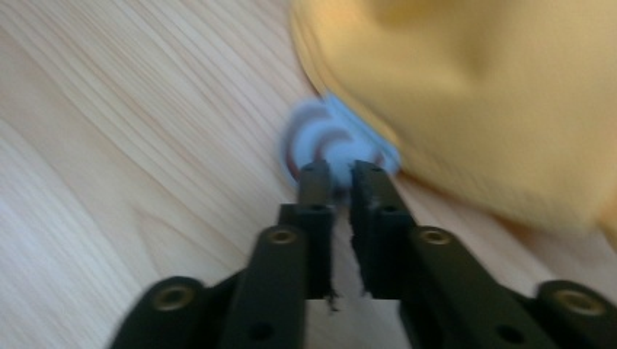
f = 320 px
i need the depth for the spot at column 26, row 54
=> The depth is 12.5 cm.
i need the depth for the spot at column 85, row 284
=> The depth is 10.0 cm.
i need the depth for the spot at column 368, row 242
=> The depth is 7.8 cm.
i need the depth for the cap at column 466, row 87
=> The depth is 12.6 cm.
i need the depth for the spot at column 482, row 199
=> The depth is 11.2 cm.
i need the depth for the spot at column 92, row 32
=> The depth is 13.4 cm.
